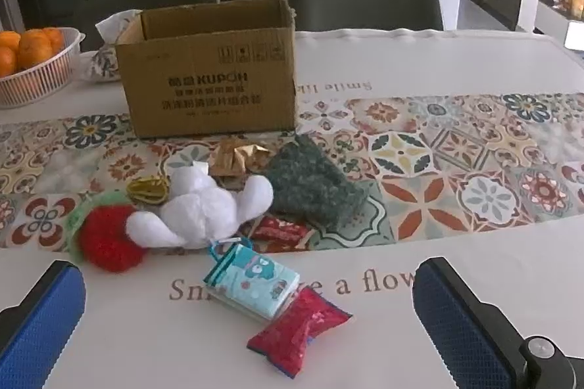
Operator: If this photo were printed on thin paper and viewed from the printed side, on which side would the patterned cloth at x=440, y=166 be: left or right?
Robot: right
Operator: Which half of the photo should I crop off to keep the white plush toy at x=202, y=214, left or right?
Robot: right
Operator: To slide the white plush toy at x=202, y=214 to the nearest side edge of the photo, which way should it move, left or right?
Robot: left
